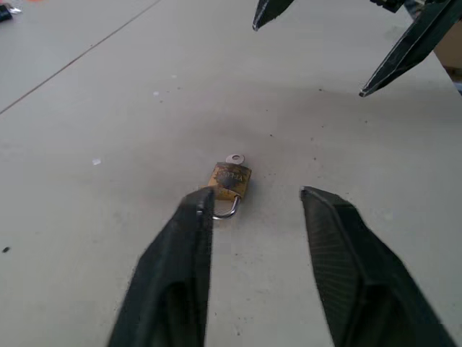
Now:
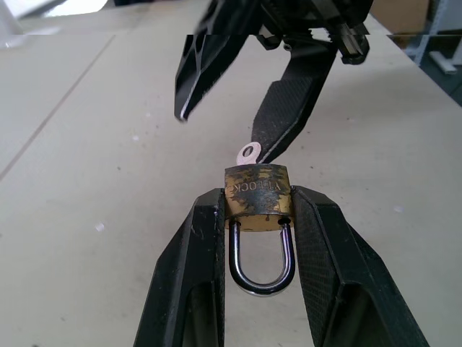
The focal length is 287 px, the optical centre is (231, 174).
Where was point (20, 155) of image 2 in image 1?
[47, 83]
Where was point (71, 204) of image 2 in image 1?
[78, 136]
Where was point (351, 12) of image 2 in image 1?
moved
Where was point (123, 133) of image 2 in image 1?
[146, 86]
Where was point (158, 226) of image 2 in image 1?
[150, 175]
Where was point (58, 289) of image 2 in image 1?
[42, 204]
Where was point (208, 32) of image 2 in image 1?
moved
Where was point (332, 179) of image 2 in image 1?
[331, 177]
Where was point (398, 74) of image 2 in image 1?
[434, 98]
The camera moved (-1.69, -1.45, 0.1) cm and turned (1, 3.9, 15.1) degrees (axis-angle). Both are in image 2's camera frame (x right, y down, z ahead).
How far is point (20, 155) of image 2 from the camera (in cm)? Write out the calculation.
In image 1: (47, 83)
Lens distortion: small
With the camera's turn undone = (47, 83) rotated by (-1, -3.9, -15.1) degrees = (1, 140)
Disparity in x = 1 − 20 = -19 px
Pixels from centre = 1 − 231 = -230 px
Depth = (focal length × move right − pixels from centre × move ahead) ÷ disparity = (287 × (-1.69) − (-230) × 0.1) ÷ (-19) = (-485.03 − (-23)) ÷ (-19) = -462.03 ÷ (-19) = 24.3 cm
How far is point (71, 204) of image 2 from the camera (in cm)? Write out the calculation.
In image 1: (78, 136)
Lens distortion: small
With the camera's turn undone = (78, 136) rotated by (-1, -3.9, -15.1) degrees = (48, 185)
Disparity in x = 48 − 71 = -23 px
Pixels from centre = 48 − 231 = -183 px
Depth = (focal length × move right − pixels from centre × move ahead) ÷ disparity = (287 × (-1.69) − (-183) × 0.1) ÷ (-23) = (-485.03 − (-18.3)) ÷ (-23) = -466.73 ÷ (-23) = 20.3 cm
